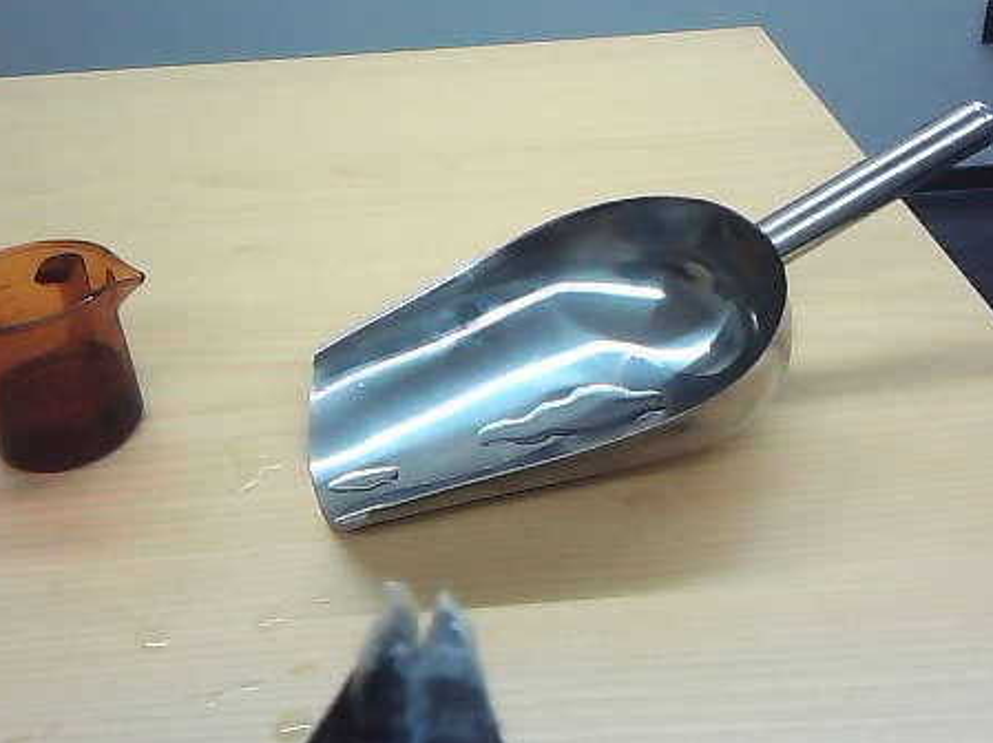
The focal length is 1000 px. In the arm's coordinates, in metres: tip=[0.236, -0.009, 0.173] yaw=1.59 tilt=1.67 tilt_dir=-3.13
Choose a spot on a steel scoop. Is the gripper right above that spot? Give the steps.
Steel scoop: pixel (562, 348)
Where the gripper would land: below the image
Gap right in the image ≈ 0.013 m
Gap up in the image ≈ 0.236 m
Image right, in the arm's axes = (cos(yaw), sin(yaw)) = (cos(1.59), sin(1.59)) = (-0.019, 1.000)
Image up, in the arm's axes = (-sin(yaw), cos(yaw)) = (-1.000, -0.019)
Move = gap right * image right + gap up * image up = 0.013 * (-0.019, 1.000) + 0.236 * (-1.000, -0.019) = (-0.236, 0.009) m
New position = tip + move = (0.236, -0.009) + (-0.236, 0.009) = (0.000, 0.000) m
Length of the move = sqrt((-0.236)^2 + 0.009^2) = 0.236 m
Lined up (within 0.02 m)? 0.236 >= 0.02, so no
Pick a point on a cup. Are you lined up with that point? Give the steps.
Cup: pixel (34, 352)
Where the gripper would land: below the image
Gap right in the image ≈ -0.158 m
Gap up in the image ≈ 0.205 m
Image right, in the arm's axes = (cos(yaw), sin(yaw)) = (cos(1.59), sin(1.59)) = (-0.019, 1.000)
Image up, in the arm's axes = (-sin(yaw), cos(yaw)) = (-1.000, -0.019)
Move = gap right * image right + gap up * image up = -0.158 * (-0.019, 1.000) + 0.205 * (-1.000, -0.019) = (-0.202, -0.162) m
New position = tip + move = (0.236, -0.009) + (-0.202, -0.162) = (0.034, -0.171) m
Length of the move = sqrt((-0.202)^2 + (-0.162)^2) = 0.259 m
Lined up (within 0.02 m)? 0.259 >= 0.02, so no
